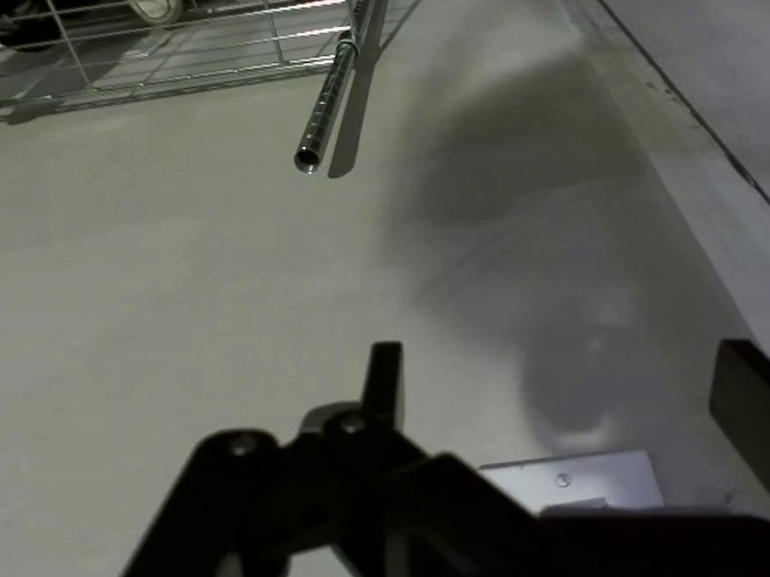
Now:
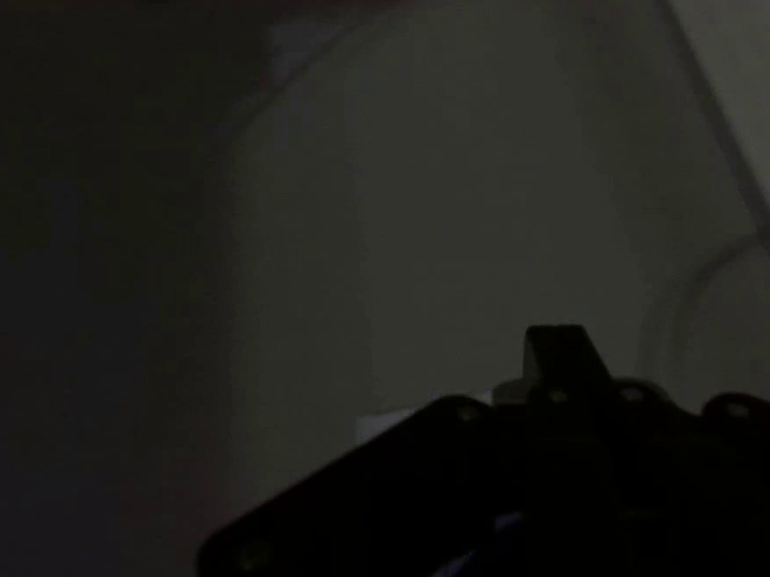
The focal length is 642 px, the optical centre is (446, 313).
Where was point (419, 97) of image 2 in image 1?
[515, 274]
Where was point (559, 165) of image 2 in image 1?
[617, 323]
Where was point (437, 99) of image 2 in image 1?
[528, 276]
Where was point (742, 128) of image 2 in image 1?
[746, 310]
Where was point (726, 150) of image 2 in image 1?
[735, 323]
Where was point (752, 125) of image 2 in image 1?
[752, 309]
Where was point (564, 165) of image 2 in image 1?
[621, 323]
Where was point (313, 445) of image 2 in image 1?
hidden
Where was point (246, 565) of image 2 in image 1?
on the gripper
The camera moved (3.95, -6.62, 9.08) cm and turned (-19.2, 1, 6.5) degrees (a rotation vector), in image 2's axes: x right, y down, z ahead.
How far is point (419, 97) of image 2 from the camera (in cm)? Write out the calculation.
In image 1: (515, 274)
Lens distortion: small
With the camera's turn undone = (515, 274) rotated by (19.2, -1, -6.5) degrees = (491, 38)
Disparity in x = 491 - 419 = 72 px
Pixels from centre = 491 - 446 = 45 px
Depth = (focal length * move right - pixels from centre * move ahead) / disparity = (642 * 3.95 - 45 * 9.08) / 72 = (2535.9 - 408.6) / 72 = 2127.3 / 72 = 29.5 cm
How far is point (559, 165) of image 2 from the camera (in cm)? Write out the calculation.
In image 1: (617, 323)
Lens distortion: small
With the camera's turn undone = (617, 323) rotated by (19.2, -1, -6.5) degrees = (602, 81)
Disparity in y = 81 - 165 = -84 px
Pixels from centre = 81 - 313 = -232 px
Depth = (focal length * move down - pixels from centre * move ahead) / disparity = (642 * (-6.62) - (-232) * 9.08) / (-84) = (-4250.04 - (-2106.56)) / (-84) = -2143.48 / (-84) = 25.5 cm
